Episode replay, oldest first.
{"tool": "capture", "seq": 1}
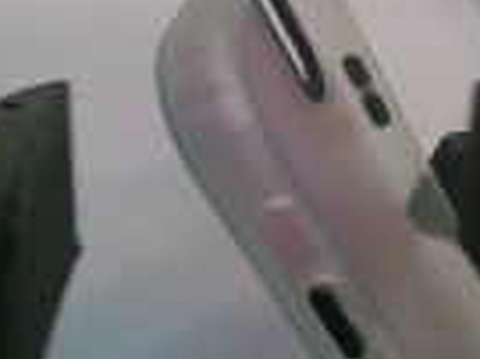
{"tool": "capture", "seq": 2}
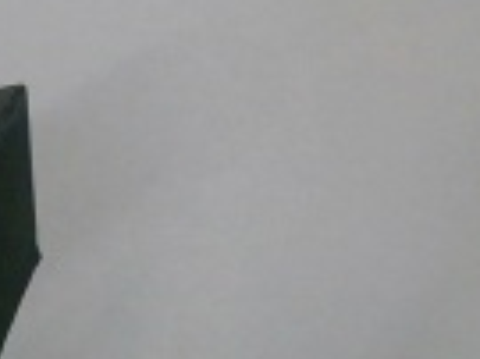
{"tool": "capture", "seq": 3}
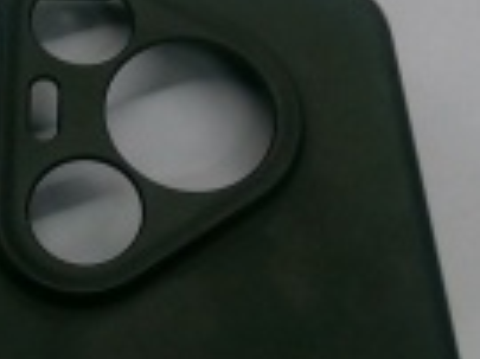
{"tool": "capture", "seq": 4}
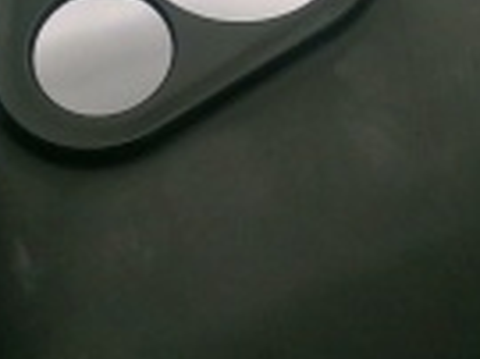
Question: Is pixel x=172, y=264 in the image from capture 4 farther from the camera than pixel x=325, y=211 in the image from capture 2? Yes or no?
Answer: No.

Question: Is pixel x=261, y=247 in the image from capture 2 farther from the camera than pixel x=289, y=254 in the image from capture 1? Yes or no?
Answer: Yes.

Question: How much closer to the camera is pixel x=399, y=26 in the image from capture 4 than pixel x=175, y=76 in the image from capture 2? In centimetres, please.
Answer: 11.1

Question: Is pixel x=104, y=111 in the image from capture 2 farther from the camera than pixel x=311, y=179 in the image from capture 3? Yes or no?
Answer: Yes.

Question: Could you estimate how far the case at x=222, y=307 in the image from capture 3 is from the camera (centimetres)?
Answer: 12.0

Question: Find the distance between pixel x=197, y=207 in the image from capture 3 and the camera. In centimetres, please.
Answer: 12.4

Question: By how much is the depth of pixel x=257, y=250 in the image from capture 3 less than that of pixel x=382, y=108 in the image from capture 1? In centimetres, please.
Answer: 2.5

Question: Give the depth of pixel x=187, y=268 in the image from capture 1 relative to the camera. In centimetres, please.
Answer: 21.6

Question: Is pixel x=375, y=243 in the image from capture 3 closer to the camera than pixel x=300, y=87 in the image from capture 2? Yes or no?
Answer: Yes.

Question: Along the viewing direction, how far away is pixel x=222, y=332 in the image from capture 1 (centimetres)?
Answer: 21.7

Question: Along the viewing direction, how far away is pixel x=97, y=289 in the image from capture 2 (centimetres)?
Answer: 16.8

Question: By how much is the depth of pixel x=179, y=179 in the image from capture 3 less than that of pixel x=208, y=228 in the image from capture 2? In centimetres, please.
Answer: 4.6

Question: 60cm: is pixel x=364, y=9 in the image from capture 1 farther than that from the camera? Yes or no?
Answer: No.

